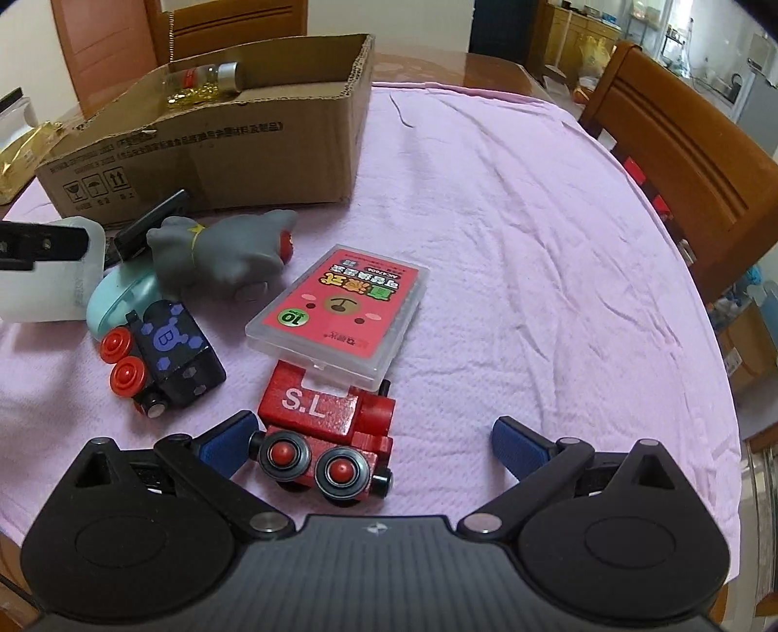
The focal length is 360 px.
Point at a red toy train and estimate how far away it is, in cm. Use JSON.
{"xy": [322, 440], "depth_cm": 12.0}
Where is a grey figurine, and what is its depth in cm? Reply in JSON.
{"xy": [238, 253], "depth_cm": 14.5}
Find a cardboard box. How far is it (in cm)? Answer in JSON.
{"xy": [285, 141], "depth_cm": 17.5}
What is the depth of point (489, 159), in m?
0.26
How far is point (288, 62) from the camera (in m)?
0.31
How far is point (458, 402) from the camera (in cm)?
15.4
